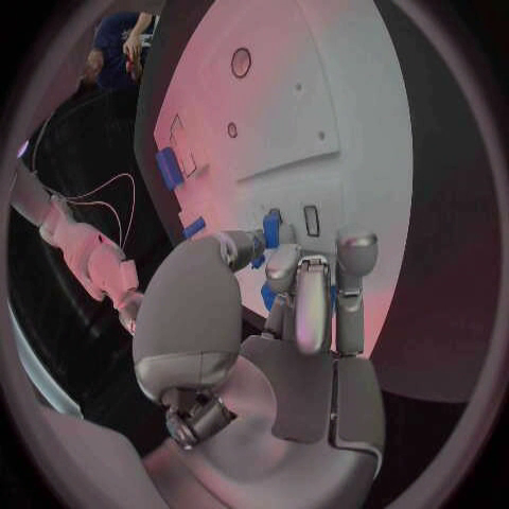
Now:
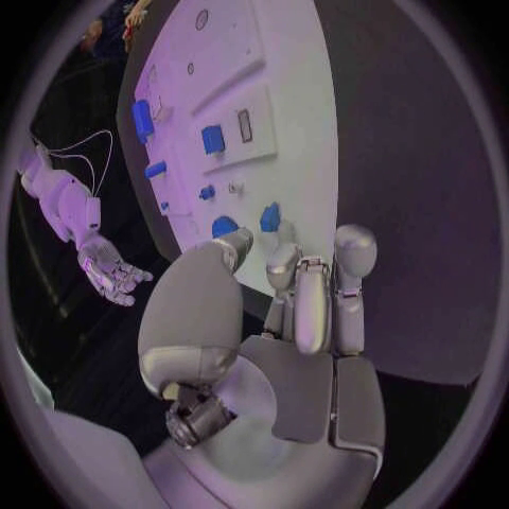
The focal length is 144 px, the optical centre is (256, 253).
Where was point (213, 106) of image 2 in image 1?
[266, 182]
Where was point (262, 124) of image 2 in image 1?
[332, 224]
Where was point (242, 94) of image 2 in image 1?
[309, 186]
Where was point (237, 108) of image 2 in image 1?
[302, 199]
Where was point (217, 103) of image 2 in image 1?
[272, 180]
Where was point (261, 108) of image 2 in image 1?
[333, 208]
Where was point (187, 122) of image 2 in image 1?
[230, 188]
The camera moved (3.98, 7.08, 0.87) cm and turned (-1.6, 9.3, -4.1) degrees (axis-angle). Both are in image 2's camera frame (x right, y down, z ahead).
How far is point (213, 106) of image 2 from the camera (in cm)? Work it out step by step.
In image 1: (266, 182)
Lens distortion: too large to triangulate
Depth ≈ 12.2 cm
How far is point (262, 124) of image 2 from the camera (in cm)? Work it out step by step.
In image 1: (332, 224)
Lens distortion: too large to triangulate
Depth ≈ 10.4 cm
